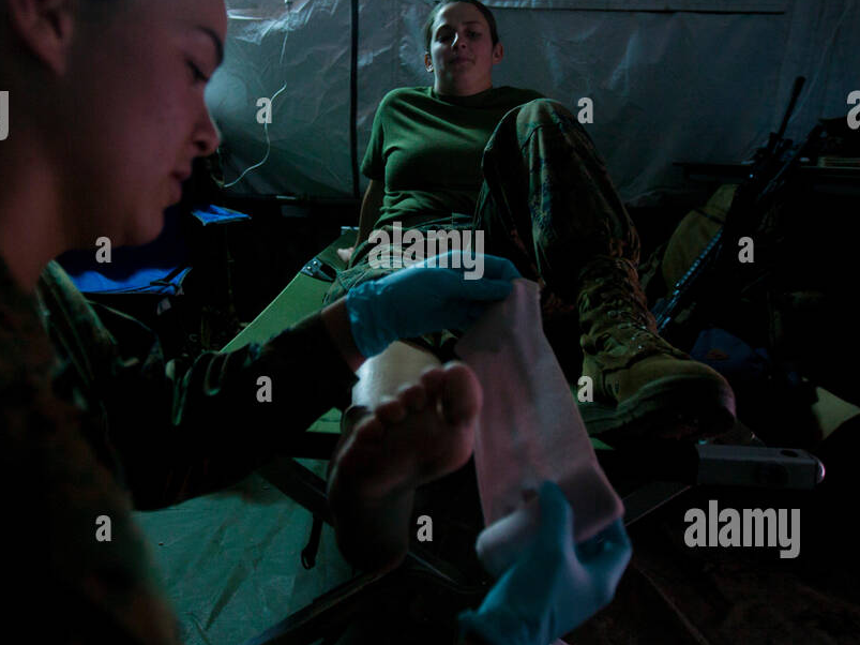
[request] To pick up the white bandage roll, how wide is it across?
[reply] 7.6 cm
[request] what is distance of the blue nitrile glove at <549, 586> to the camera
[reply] 41.1 cm
